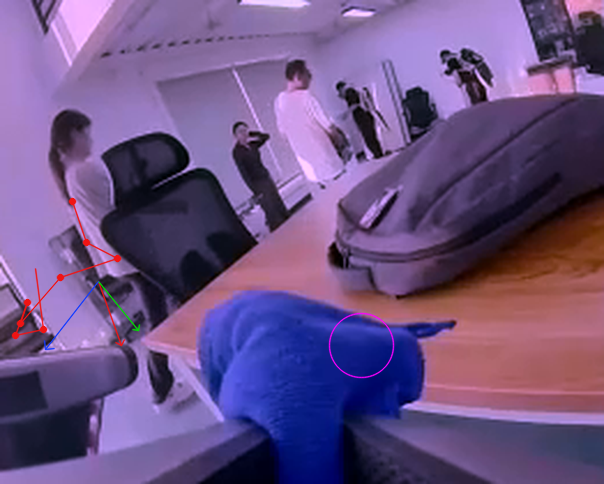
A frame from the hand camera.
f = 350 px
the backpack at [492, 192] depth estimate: 14.3 inches.
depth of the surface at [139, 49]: 149.4 inches.
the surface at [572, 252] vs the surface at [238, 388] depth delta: 9.5 inches.
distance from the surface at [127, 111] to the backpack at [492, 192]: 168.2 inches.
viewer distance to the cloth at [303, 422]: 3.7 inches.
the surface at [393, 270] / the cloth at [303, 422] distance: 13.2 inches.
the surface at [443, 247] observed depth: 14.4 inches.
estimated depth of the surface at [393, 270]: 16.2 inches.
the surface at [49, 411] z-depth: 5.6 inches.
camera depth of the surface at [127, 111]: 145.4 inches.
